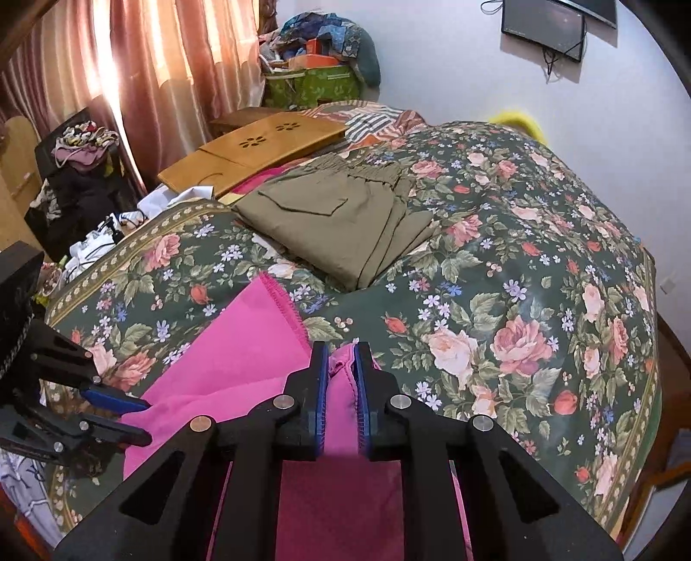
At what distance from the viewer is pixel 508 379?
0.632 feet

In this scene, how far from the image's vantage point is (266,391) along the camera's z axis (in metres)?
0.134

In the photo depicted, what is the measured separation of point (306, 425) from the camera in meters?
0.069

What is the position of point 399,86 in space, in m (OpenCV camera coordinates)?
(0.358, -1.188, 1.207)

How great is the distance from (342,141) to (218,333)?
742 mm

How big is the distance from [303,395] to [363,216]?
25.0cm

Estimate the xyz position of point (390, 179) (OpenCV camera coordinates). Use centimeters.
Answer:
(7.1, -14.9, 34.1)

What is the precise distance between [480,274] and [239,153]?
0.643m

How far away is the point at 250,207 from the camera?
0.309 m

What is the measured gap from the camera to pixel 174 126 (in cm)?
105.9

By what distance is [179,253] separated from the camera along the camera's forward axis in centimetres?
26.9

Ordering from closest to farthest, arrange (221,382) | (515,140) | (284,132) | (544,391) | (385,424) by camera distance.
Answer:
(385,424) → (221,382) → (544,391) → (515,140) → (284,132)

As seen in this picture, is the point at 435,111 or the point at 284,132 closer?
the point at 284,132

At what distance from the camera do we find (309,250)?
27.3 cm

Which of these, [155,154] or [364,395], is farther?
[155,154]

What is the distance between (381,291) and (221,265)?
0.555ft

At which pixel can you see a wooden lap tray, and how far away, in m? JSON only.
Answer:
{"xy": [250, 146], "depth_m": 0.627}

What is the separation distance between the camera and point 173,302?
24.4cm

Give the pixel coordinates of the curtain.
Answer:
(129, 56)
